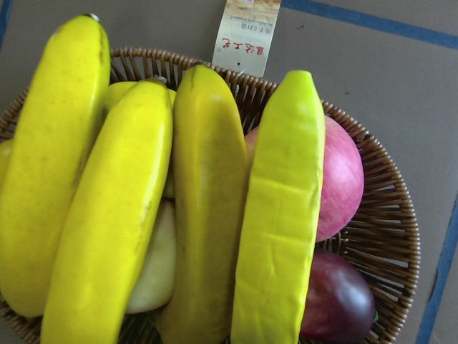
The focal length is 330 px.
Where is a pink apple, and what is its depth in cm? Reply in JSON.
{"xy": [343, 179], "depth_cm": 18.1}
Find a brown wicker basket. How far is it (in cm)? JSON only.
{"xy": [386, 215], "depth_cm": 23.1}
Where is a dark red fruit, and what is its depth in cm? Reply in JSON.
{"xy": [337, 301], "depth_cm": 20.3}
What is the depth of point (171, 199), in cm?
19.2
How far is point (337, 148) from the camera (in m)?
0.18
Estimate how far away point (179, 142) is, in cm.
17.5
